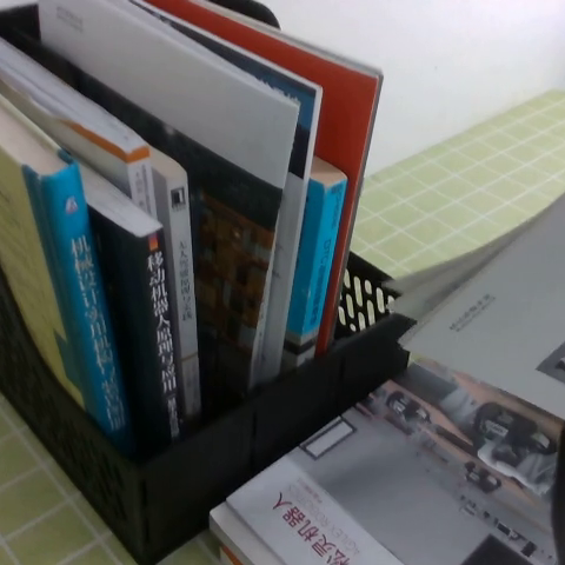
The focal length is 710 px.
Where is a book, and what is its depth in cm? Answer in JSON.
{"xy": [327, 187], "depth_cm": 38.6}
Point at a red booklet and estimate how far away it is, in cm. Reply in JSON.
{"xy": [351, 82], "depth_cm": 37.8}
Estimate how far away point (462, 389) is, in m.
0.542
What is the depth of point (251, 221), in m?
0.388
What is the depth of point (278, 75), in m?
0.365
